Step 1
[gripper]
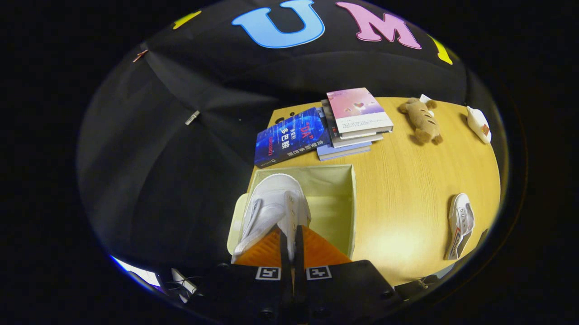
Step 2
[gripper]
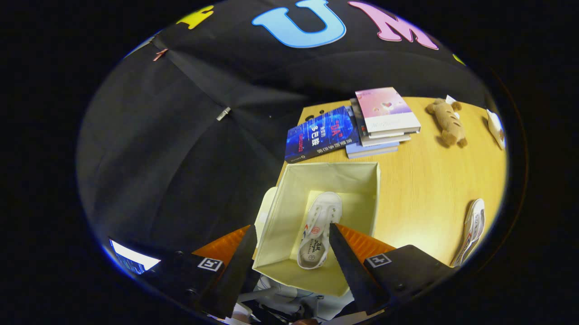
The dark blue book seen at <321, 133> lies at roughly 19.3 inches from the camera.
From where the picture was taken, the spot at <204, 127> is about 25.8 inches away.
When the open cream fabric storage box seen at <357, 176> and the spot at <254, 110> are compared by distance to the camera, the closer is the open cream fabric storage box seen at <357, 176>.
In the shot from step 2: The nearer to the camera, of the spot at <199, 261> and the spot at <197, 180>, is the spot at <199, 261>.
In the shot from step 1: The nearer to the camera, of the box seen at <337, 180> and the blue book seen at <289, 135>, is the box.
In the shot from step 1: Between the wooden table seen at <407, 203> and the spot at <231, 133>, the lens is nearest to the wooden table seen at <407, 203>.
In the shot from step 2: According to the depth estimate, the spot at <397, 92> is 18.2 inches from the camera.
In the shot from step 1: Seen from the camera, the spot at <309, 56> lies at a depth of 17.1 inches.
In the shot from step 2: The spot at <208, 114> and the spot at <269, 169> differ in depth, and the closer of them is the spot at <208, 114>.
